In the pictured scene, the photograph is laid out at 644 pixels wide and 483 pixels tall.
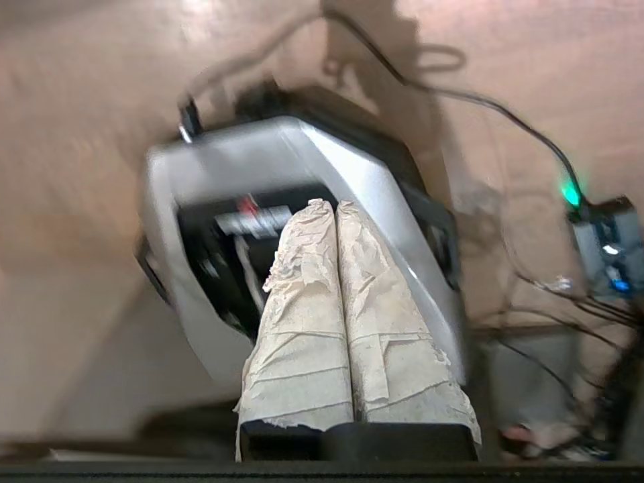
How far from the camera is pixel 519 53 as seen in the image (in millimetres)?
667

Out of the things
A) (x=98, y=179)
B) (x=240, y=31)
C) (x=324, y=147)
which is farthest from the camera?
(x=98, y=179)

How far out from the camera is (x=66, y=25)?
2.535 feet

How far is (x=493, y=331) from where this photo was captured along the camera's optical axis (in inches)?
38.68

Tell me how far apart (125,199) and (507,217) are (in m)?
0.837

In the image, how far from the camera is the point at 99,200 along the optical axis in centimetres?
102.8

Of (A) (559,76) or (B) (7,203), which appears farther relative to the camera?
(B) (7,203)

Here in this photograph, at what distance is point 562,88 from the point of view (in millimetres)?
682

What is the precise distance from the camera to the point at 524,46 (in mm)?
660

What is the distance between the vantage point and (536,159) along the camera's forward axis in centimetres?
75.3

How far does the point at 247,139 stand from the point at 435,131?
35.6 cm

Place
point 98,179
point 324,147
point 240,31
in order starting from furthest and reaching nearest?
point 98,179, point 240,31, point 324,147

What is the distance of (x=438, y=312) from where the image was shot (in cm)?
67.7

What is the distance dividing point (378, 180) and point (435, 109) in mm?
243

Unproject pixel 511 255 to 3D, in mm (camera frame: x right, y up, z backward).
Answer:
(371, -27, -870)

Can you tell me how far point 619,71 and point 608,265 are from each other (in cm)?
32.8

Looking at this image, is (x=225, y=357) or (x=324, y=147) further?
(x=225, y=357)

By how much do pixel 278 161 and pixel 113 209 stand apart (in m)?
0.639

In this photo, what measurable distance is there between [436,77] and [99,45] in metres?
0.616

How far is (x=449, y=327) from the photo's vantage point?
2.290 ft

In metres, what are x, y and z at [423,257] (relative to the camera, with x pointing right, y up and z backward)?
(0.146, -0.023, -0.634)

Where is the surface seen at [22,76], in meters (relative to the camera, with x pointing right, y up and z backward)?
(-0.621, 0.343, -0.855)

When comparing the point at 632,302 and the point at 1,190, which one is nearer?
the point at 632,302
